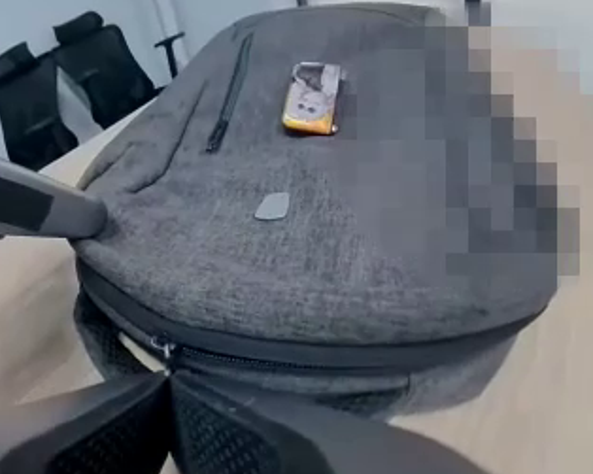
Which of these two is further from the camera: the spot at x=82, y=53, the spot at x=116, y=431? The spot at x=82, y=53
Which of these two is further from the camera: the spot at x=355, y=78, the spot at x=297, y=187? The spot at x=355, y=78
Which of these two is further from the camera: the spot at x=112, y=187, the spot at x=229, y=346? The spot at x=112, y=187
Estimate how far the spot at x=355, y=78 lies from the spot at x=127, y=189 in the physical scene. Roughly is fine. About 203 mm
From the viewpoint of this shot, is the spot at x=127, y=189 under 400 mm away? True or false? True
